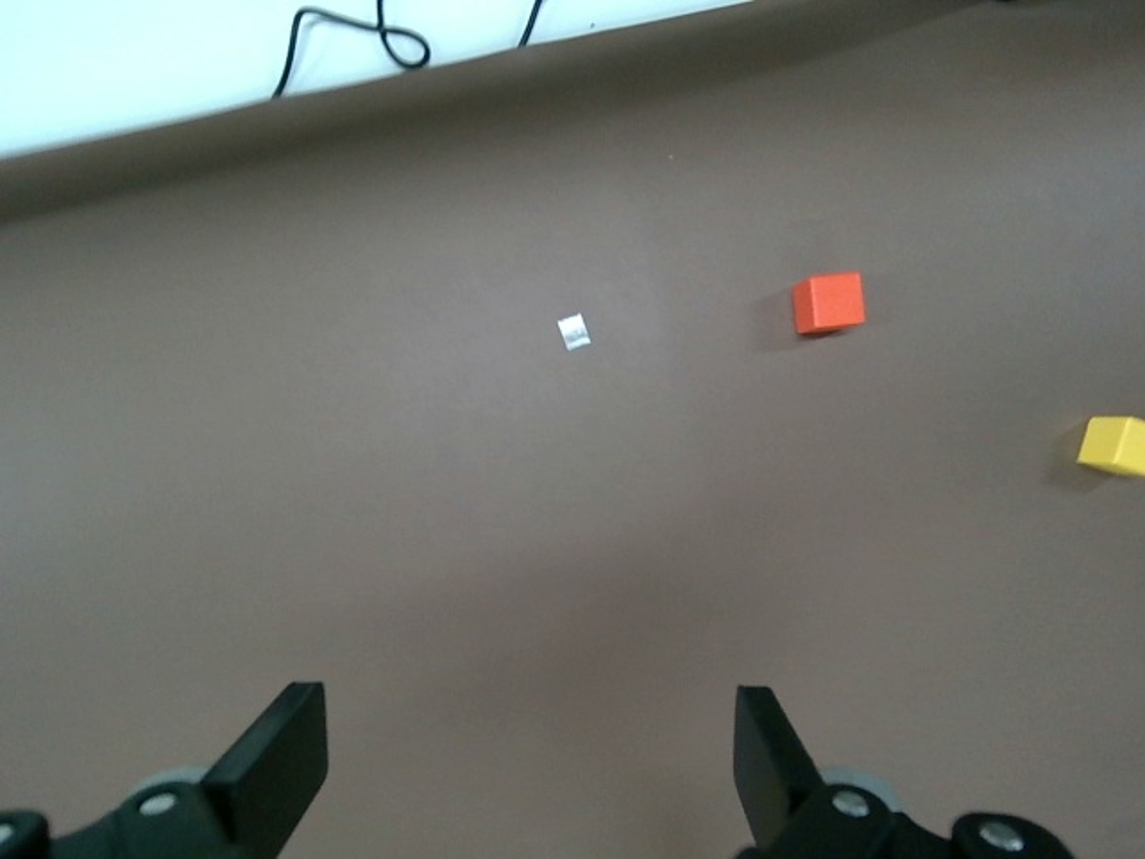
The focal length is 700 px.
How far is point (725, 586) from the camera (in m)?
0.706
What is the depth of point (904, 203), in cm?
70.0
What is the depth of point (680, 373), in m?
0.695
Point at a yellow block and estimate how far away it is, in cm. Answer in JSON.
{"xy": [1115, 439], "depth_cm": 68.1}
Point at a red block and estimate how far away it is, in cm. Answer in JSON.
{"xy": [829, 299], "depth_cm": 64.9}
